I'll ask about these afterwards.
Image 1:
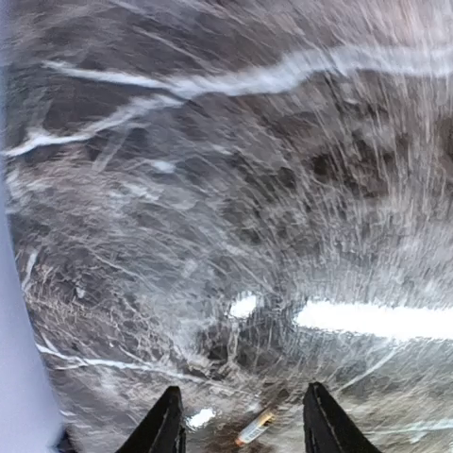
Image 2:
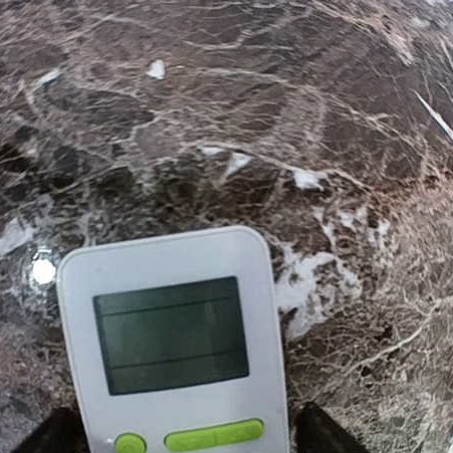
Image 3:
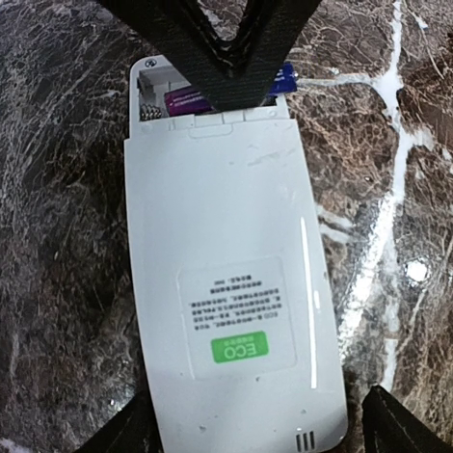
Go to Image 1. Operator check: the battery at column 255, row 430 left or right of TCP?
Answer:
Right
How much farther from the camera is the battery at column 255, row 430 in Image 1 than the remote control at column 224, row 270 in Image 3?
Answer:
4 in
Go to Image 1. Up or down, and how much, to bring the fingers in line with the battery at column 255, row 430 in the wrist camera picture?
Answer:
Down: 5 in
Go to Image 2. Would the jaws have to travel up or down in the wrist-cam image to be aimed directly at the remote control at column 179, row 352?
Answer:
Up
